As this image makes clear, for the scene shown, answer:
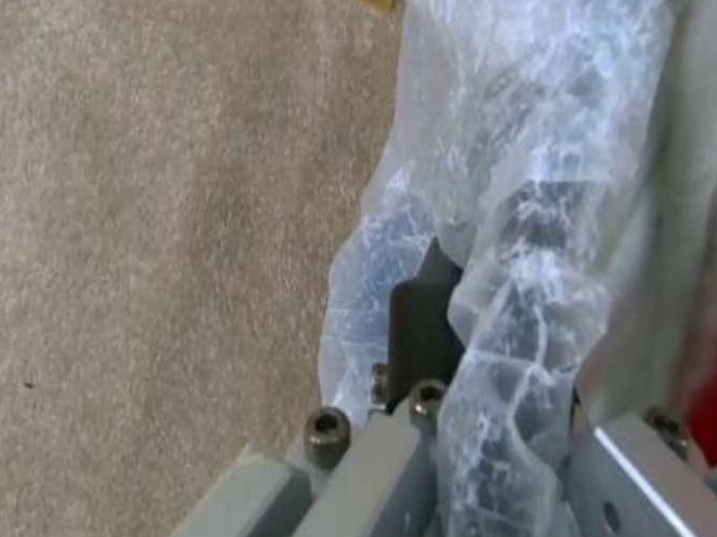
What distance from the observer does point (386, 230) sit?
0.151 meters

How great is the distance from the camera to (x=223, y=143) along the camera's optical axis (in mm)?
365

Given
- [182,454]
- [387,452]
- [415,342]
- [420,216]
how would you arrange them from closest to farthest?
[387,452], [415,342], [420,216], [182,454]

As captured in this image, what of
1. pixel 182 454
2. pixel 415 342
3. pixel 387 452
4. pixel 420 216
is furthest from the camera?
pixel 182 454

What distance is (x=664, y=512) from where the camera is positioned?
0.073 metres

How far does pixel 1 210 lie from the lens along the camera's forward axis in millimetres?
368

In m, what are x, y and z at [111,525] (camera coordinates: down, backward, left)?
(0.120, -0.336, 0.153)

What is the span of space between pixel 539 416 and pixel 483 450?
1.2 centimetres

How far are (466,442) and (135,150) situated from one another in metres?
0.334

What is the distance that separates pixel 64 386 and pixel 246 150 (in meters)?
0.162

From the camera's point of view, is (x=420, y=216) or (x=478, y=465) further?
(x=420, y=216)

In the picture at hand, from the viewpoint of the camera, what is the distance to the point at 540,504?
0.298 feet

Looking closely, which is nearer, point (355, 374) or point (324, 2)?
point (355, 374)

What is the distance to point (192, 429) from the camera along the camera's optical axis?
33.7 centimetres

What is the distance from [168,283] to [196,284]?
18mm

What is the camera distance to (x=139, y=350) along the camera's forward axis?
34.7 cm

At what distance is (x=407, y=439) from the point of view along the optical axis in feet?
0.308

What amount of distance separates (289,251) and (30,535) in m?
0.207

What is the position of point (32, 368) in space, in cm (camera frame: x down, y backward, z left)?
(4.8, -35.2, 20.8)

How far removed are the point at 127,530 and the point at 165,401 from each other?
63 mm

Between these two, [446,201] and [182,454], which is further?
[182,454]

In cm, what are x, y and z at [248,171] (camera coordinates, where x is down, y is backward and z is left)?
(-4.9, -36.0, 7.3)

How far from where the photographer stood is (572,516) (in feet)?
0.315
